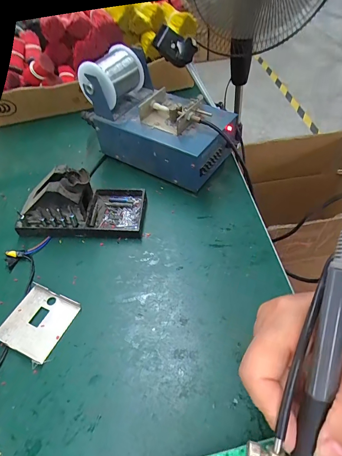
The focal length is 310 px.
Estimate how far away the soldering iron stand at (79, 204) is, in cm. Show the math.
Endpoints: (24, 203), (147, 205)
Physical span ≈ 15.8 cm
Apparent span = √((147 − 24)² + (205 − 203)²) = 123 px
Depth = focal length × physical span ÷ apparent span = 310 × 15.8 ÷ 123 = 39.8 cm
